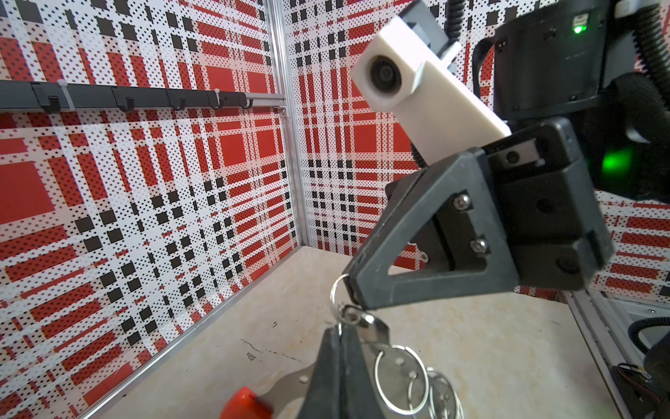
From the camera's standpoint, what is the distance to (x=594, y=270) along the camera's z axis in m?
0.098

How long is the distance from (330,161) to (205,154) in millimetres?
346

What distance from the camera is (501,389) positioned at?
0.366 meters

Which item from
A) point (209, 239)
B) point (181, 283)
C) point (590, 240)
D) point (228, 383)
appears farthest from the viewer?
point (209, 239)

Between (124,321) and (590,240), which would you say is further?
(124,321)

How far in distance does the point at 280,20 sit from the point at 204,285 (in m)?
0.699

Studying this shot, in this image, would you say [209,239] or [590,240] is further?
[209,239]

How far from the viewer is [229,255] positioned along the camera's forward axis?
64.8 centimetres

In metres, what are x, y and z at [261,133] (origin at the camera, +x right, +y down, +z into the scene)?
(-0.227, -0.199, 0.685)

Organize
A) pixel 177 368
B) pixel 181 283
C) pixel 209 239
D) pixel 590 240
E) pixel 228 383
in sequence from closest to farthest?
pixel 590 240 < pixel 228 383 < pixel 177 368 < pixel 181 283 < pixel 209 239

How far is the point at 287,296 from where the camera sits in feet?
1.956

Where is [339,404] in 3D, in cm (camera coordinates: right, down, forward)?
(0.0, 4.8, 6.2)

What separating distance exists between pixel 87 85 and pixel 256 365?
49.3 centimetres

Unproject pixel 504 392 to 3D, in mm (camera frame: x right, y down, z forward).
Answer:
(253, 267, 363)

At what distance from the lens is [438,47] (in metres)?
0.129

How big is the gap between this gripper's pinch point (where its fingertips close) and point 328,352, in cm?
1.7

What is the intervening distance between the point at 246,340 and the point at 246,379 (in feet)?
0.271

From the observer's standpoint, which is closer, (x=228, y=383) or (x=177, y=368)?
(x=228, y=383)

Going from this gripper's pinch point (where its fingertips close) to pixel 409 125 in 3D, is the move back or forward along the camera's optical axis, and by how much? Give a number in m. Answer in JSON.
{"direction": "forward", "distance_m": 0.055}

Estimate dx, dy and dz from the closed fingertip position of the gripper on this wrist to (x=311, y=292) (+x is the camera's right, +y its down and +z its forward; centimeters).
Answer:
(-7.3, 15.3, 50.9)

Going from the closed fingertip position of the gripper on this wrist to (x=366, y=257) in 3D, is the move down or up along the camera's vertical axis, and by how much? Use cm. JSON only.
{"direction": "up", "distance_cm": 3.1}

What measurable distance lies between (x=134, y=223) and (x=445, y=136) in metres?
0.553

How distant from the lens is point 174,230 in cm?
51.4

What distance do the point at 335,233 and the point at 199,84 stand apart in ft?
1.792

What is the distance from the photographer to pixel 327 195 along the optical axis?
2.594 feet

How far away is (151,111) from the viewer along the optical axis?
44.4cm

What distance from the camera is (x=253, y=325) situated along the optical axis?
0.523 m
